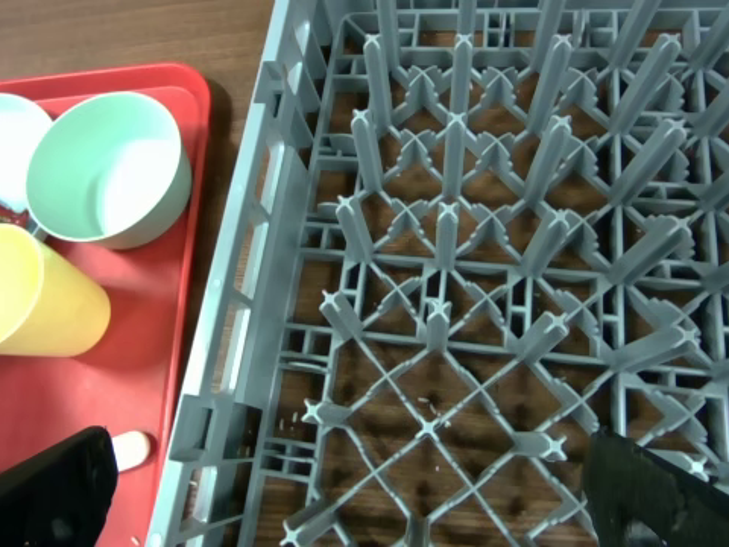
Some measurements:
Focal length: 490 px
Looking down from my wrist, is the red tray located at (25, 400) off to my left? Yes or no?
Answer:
yes
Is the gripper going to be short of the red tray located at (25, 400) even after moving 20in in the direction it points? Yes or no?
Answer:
no
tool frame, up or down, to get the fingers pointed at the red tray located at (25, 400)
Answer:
down
